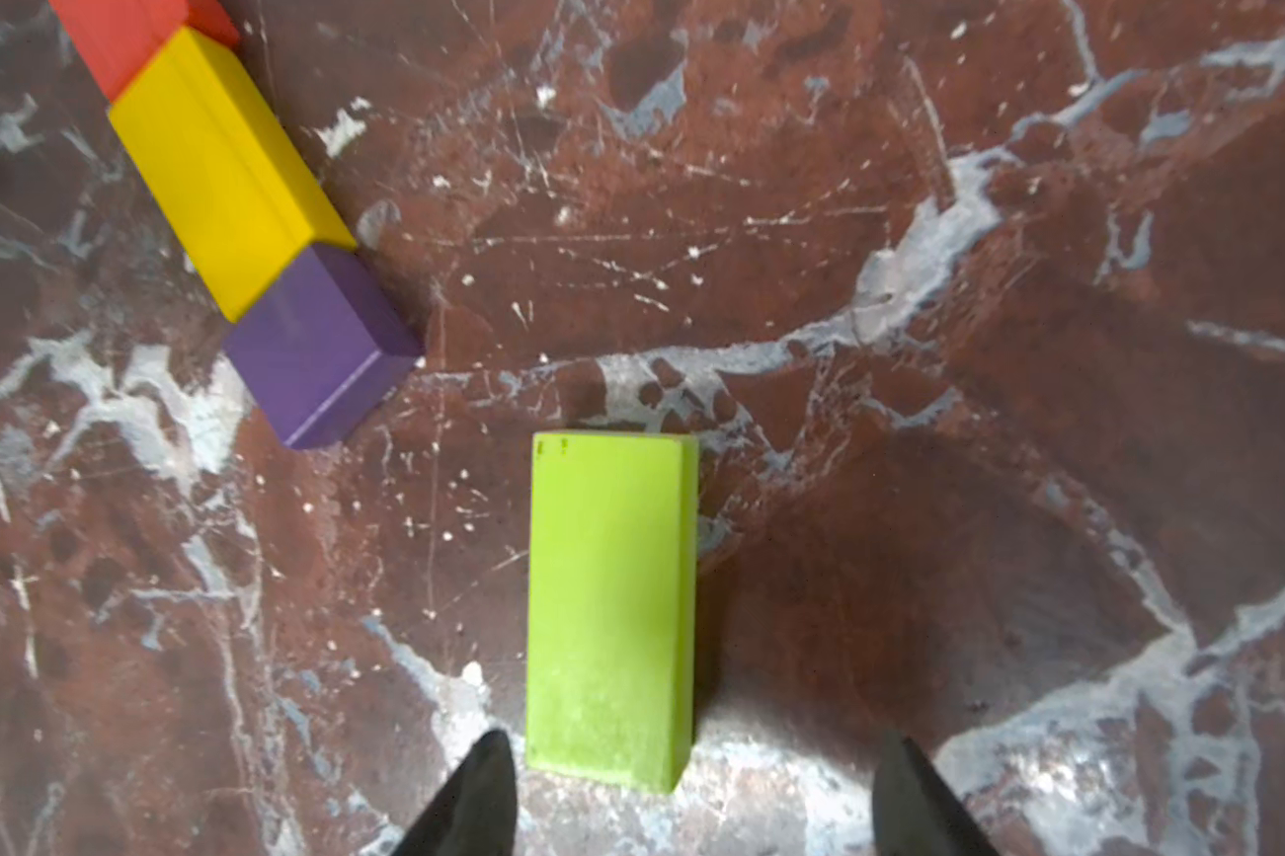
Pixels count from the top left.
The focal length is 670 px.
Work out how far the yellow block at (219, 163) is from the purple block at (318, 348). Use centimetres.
4.7 centimetres
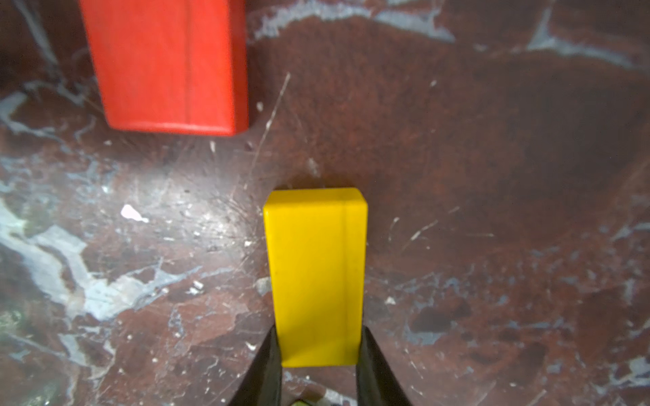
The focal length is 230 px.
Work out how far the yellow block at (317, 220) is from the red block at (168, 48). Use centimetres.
5.0 centimetres
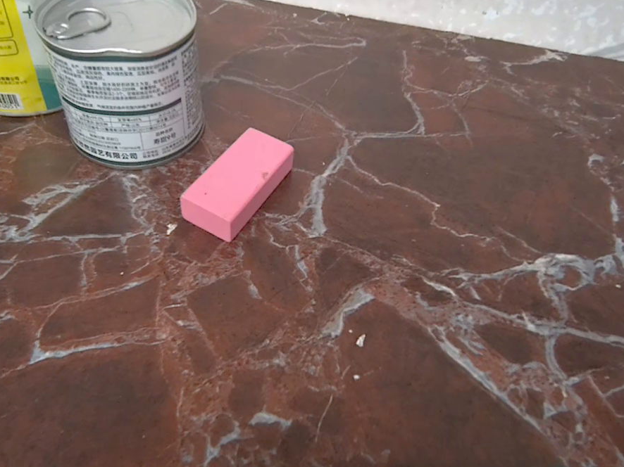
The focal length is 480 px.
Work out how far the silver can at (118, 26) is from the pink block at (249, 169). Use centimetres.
8.7 centimetres
